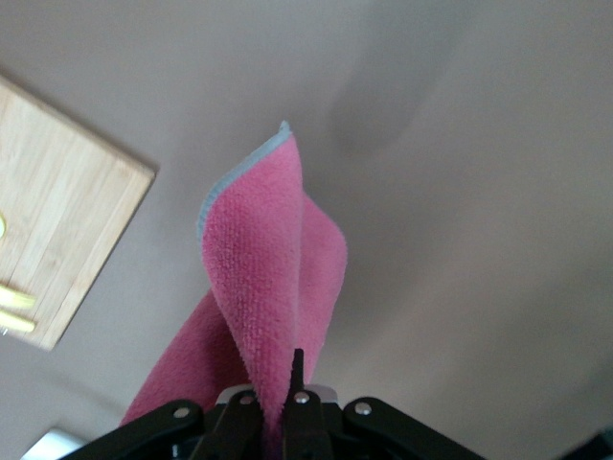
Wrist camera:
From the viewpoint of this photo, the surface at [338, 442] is 10.6 cm away.
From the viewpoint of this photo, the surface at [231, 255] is 13.3 cm away.
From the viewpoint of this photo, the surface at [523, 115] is 39.0 cm away.
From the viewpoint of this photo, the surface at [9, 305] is 46.9 cm away.
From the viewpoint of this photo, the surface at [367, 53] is 36.2 cm away.
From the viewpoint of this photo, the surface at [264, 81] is 37.4 cm away.
